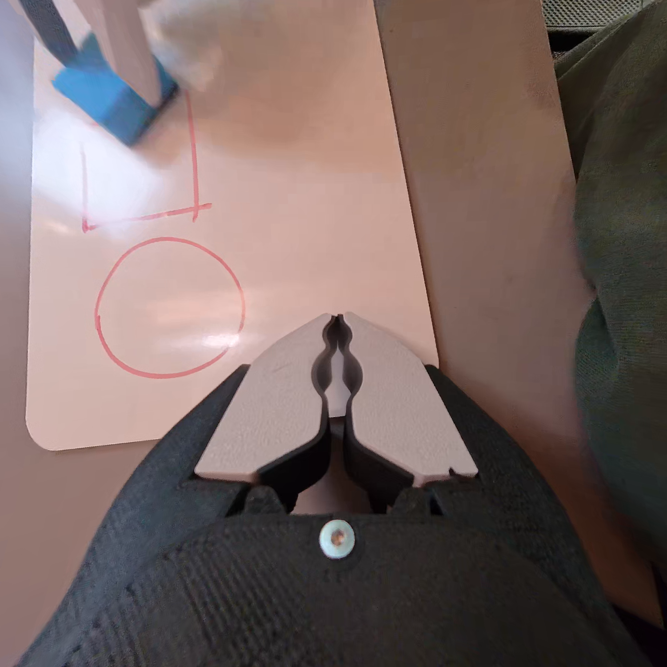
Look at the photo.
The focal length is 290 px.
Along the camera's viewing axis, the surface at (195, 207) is 17.3 centimeters out.
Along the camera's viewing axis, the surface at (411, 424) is 7.5 centimeters out.
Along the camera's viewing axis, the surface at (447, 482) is 6.2 centimeters out.
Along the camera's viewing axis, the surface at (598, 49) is 14.7 centimeters out.
